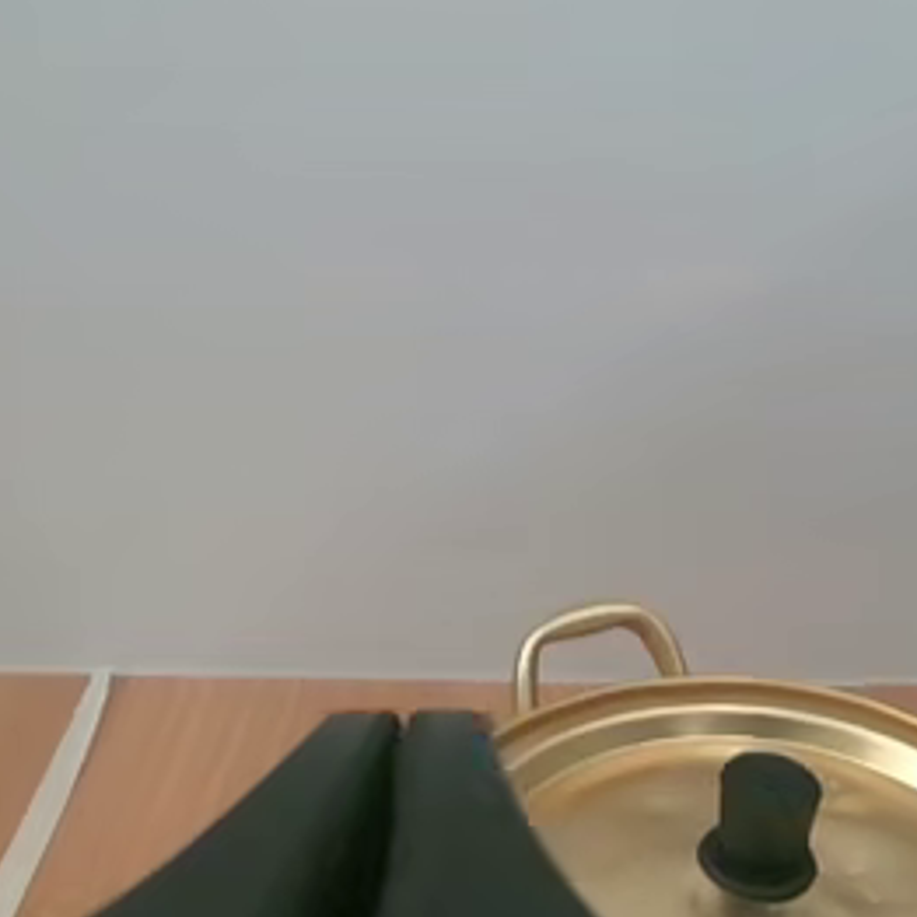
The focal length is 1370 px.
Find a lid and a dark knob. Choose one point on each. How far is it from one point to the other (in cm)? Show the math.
Lid: pixel (827, 869), depth: about 31.9 cm
Dark knob: pixel (757, 855), depth: about 30.7 cm
Difference in the image plane: about 2.0 cm
Depth difference = 31.9 - 30.7 = 1.2 cm
Straight-line distance = sqrt(difference in the image plane^2 + depth difference^2) = sqrt(2.0^2 + 1.2^2) = 2.3 cm
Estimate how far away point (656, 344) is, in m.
0.479
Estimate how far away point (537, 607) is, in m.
0.517
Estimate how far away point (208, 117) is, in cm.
44.3
